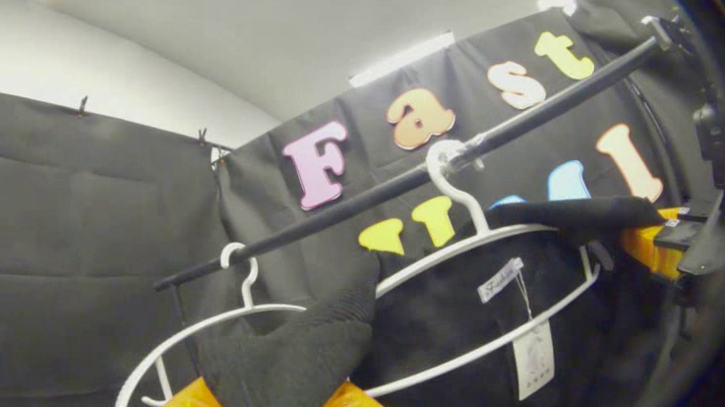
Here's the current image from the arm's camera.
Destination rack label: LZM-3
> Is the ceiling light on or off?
It looks on.
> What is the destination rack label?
LZM-3
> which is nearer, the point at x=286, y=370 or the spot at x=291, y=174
The nearer one is the point at x=286, y=370.
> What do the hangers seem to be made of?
They seem to be made of white plastic.
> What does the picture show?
White hangers and dark fabric at a black rail, with colourful letters on a black backdrop behind.
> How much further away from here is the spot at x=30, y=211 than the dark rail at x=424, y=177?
Roughly 21.5 centimetres.
